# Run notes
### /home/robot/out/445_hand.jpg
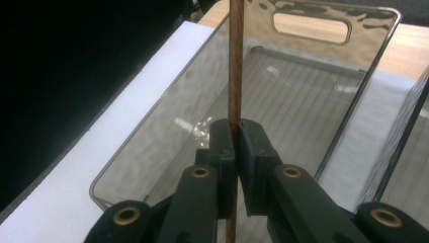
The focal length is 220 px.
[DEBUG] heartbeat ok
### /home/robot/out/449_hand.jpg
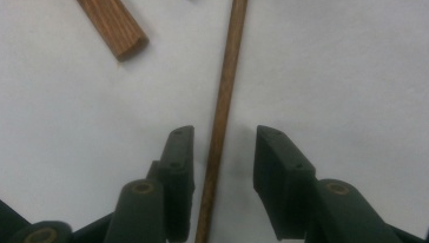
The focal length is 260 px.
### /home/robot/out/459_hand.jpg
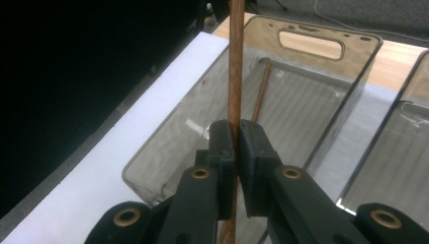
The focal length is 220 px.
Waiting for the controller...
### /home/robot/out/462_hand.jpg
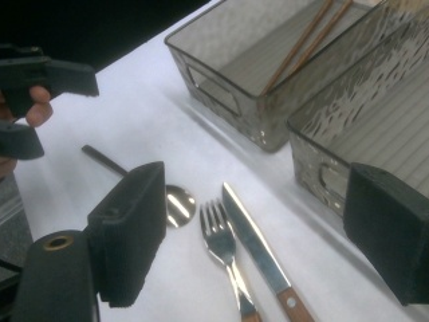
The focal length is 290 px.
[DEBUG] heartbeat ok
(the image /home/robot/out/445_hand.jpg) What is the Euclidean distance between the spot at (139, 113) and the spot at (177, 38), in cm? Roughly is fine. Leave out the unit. 15
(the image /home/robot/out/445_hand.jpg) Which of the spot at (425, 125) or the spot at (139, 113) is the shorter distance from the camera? spot at (425, 125)
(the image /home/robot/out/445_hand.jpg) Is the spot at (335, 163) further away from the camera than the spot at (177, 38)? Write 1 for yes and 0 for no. 0
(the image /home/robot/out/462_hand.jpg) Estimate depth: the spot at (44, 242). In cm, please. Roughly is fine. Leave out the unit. 7
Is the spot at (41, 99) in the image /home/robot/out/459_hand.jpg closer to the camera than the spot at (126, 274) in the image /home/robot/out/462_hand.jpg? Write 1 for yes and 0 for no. 0
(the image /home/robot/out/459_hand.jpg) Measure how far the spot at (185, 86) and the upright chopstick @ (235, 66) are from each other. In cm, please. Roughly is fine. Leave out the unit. 30
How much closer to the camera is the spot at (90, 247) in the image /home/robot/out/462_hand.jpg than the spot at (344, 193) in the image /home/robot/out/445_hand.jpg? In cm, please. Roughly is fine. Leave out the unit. 13
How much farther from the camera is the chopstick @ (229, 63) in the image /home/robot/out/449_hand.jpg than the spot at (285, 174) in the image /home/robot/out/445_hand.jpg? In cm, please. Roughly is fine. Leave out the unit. 5
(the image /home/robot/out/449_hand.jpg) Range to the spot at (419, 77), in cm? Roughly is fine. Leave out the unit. 11
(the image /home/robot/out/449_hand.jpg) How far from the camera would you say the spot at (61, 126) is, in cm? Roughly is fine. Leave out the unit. 12
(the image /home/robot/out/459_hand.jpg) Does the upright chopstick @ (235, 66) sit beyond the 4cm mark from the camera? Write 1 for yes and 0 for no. 1
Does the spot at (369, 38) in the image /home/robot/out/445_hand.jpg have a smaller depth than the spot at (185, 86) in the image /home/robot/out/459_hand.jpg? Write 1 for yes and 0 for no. 1
